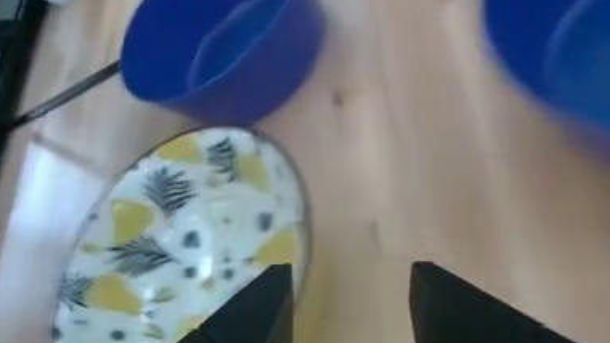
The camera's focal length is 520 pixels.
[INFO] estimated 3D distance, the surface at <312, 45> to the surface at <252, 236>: 10.5 centimetres
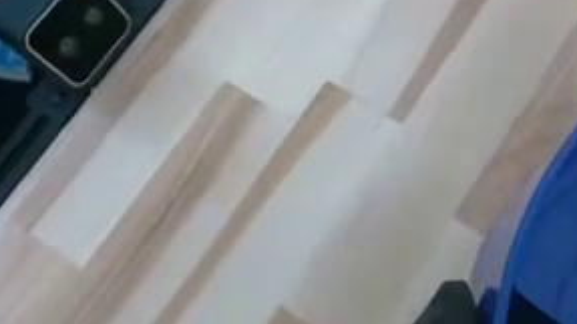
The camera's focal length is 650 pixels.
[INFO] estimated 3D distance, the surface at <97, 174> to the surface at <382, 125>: 13.5 centimetres
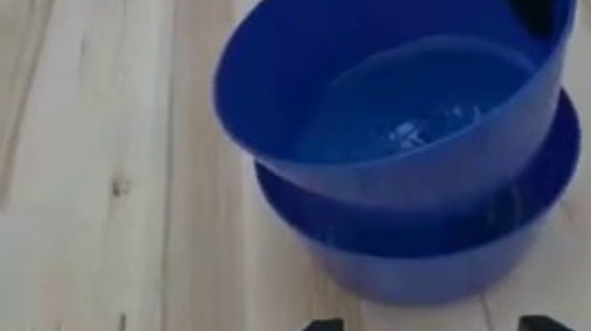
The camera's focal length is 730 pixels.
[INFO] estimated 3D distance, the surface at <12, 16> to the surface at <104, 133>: 13.7 centimetres
